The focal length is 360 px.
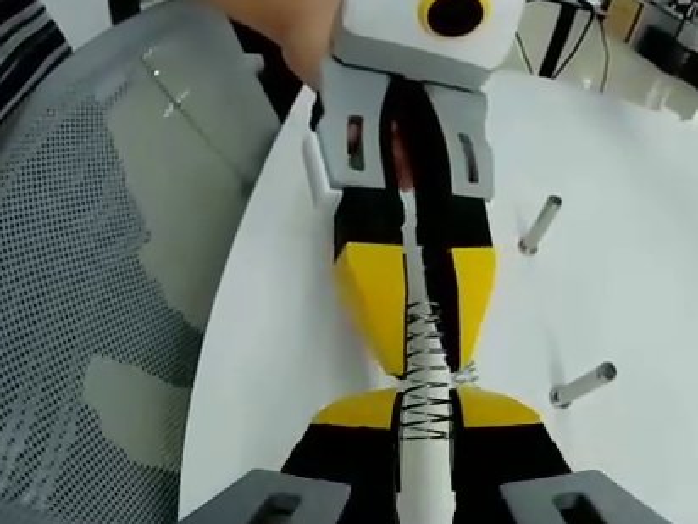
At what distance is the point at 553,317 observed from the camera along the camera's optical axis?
0.229 m

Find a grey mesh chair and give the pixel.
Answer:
[61,343]

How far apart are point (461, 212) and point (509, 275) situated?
14.1 cm

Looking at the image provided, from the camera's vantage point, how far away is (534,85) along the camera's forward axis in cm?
43.7

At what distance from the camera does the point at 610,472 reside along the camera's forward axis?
0.518ft

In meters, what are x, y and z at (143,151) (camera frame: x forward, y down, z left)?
(0.235, -0.079, 0.163)

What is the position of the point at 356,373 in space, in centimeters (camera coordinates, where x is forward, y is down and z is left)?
(21.3, 6.9, -0.3)

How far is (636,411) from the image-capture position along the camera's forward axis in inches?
7.04

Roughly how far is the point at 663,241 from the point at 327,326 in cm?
34.4

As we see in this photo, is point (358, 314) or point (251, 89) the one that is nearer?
point (358, 314)

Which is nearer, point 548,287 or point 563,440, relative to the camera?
point 563,440

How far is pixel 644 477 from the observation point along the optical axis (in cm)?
14.9

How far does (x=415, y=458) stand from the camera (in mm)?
182

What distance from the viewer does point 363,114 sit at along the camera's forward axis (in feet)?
0.447

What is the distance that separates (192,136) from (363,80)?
197 mm

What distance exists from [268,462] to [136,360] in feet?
0.392

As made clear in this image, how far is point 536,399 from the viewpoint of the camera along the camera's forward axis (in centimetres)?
19.6

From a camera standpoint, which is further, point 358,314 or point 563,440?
point 563,440
